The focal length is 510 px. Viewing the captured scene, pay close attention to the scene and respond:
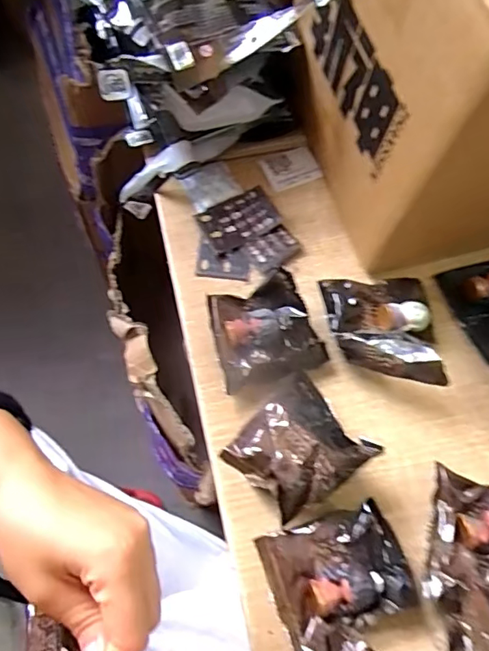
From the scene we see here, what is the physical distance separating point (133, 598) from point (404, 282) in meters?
0.297

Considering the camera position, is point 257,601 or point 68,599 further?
point 257,601

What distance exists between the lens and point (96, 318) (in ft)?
4.000

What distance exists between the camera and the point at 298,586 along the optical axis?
337 mm

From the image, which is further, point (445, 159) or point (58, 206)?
point (58, 206)

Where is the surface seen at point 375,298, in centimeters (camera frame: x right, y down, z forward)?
(10.5, -2.2, 41.2)

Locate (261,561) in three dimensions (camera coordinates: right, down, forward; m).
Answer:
(0.011, 0.157, 0.347)

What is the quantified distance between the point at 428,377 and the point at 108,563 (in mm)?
252

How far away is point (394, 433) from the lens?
15.27 inches

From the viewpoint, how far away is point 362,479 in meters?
0.375

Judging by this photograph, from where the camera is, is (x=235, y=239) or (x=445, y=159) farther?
(x=235, y=239)

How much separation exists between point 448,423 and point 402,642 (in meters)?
0.149

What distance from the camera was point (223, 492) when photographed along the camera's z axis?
36.4 centimetres

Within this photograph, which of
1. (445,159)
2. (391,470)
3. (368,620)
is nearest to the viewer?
(445,159)

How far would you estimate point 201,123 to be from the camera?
444 millimetres

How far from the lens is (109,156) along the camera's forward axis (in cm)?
62.5

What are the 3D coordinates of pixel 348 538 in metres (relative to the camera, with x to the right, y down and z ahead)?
(0.068, 0.140, 0.344)

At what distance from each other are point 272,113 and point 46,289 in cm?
96.7

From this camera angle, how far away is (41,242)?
1.291m

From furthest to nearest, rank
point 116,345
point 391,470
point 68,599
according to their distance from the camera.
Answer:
point 116,345 → point 391,470 → point 68,599

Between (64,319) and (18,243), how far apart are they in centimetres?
26.6

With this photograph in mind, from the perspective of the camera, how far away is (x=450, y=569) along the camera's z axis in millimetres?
338

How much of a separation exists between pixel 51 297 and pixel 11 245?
0.204 meters
